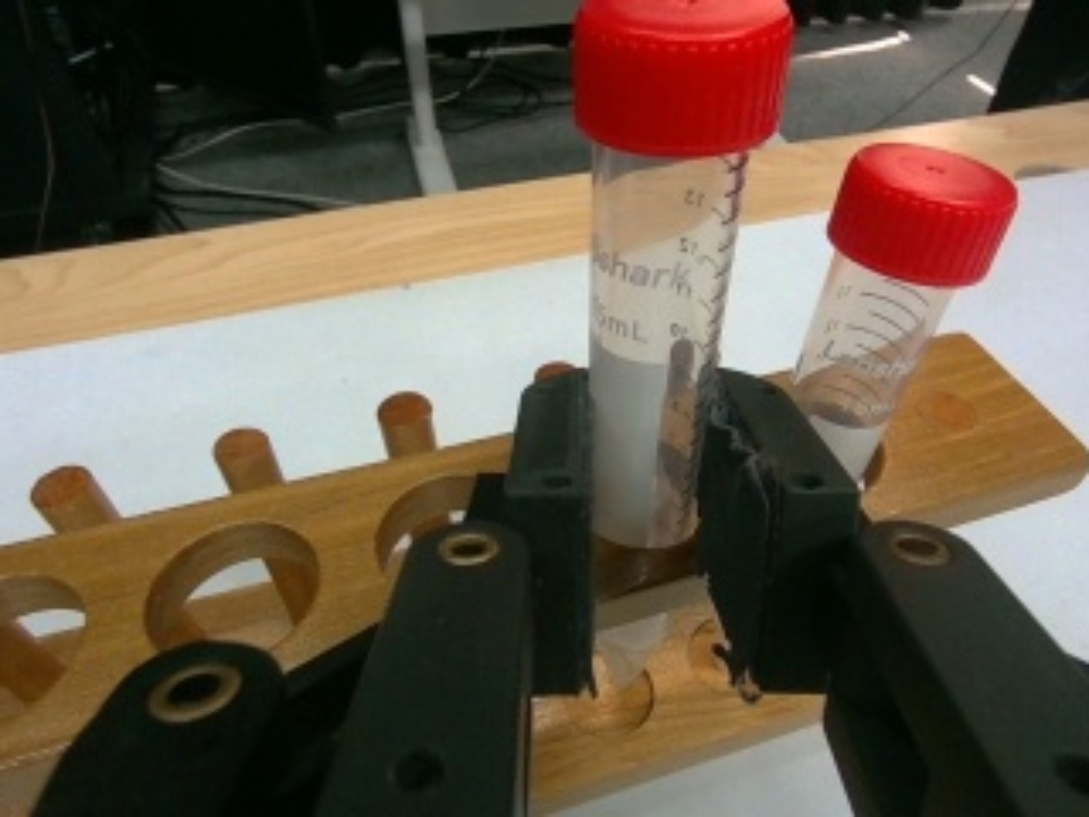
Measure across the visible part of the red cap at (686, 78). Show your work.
Actual span ≈ 1.8 cm
Endpoints: (576, 78), (784, 78)
Apparent span = 784 - 576 = 208 px
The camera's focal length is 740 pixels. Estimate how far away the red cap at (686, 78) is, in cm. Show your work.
Depth = focal length · actual span / apparent span = 740 · 1.8 / 208 = 6.4 cm
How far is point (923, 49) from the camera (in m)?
2.093
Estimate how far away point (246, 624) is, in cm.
17.2
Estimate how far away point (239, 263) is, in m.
0.328
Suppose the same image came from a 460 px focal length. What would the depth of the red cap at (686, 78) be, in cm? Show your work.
Depth = focal length · actual span / apparent span = 460 · 1.8 / 208 = 4.0 cm
